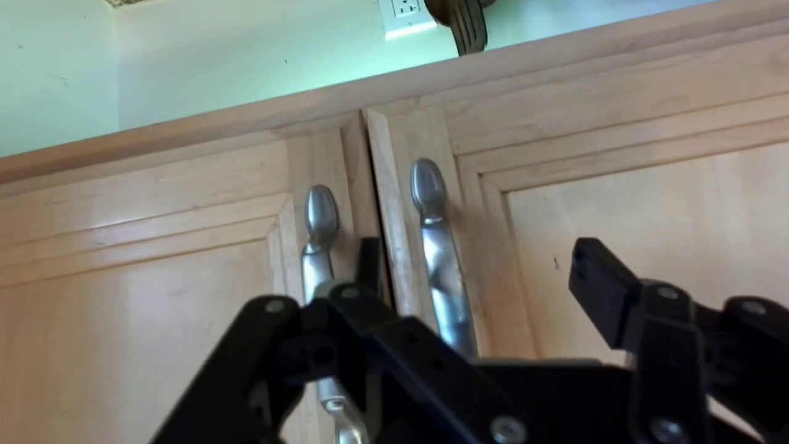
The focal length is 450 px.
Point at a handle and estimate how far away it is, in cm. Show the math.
Location: (428, 189)
Edges: (426, 262), (457, 256)
Size in pixels = sqrt((457 - 426)**2 + (262 - 256)**2) = 32 px
Actual size ~ 1.3 cm
Depth = focal length * actual size / size in pixels = 450 * 1.3 / 32 = 18.3 cm
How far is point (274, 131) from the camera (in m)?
0.230
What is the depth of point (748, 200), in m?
0.200
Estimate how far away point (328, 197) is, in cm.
20.4
